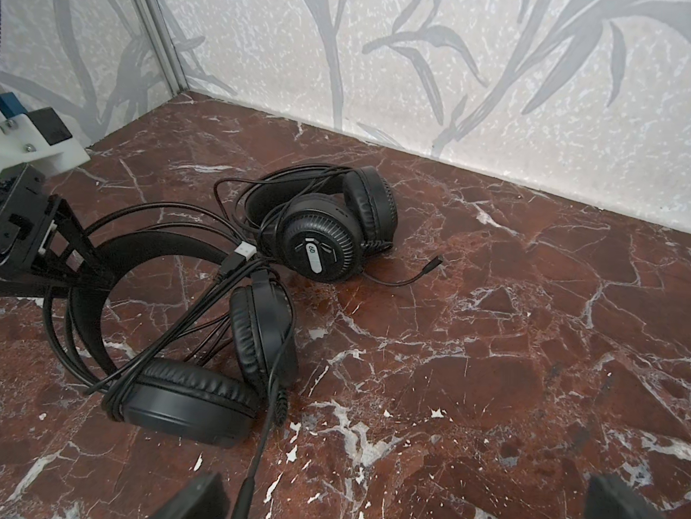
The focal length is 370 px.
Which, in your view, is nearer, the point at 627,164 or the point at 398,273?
the point at 398,273

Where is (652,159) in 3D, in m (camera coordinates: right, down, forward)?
(0.451, -0.139, 0.484)

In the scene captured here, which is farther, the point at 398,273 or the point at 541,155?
the point at 541,155

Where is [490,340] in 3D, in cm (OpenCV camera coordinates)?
(16.8, 8.7, 39.8)

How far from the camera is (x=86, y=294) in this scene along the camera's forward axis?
0.359m

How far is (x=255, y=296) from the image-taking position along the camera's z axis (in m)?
0.337

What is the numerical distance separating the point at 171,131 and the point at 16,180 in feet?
1.613

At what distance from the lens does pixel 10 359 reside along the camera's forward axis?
0.445 meters

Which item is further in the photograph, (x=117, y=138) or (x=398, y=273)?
(x=117, y=138)

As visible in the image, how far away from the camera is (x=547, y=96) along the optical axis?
0.516 meters

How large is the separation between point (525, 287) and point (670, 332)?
17.2 centimetres

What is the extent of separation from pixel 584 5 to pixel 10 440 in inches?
30.10

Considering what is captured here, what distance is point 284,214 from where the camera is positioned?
43.1 centimetres

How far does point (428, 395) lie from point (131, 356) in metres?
0.322

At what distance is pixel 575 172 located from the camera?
21.80 inches

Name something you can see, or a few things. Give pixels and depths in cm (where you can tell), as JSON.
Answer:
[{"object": "marble tabletop", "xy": [569, 346], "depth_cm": 38.2}, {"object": "cable", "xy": [167, 335]}, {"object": "white-capped plug", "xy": [246, 248]}, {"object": "microphone boom", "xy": [262, 447]}]

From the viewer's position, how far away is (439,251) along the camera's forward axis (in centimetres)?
49.4

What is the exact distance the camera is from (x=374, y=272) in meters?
0.480
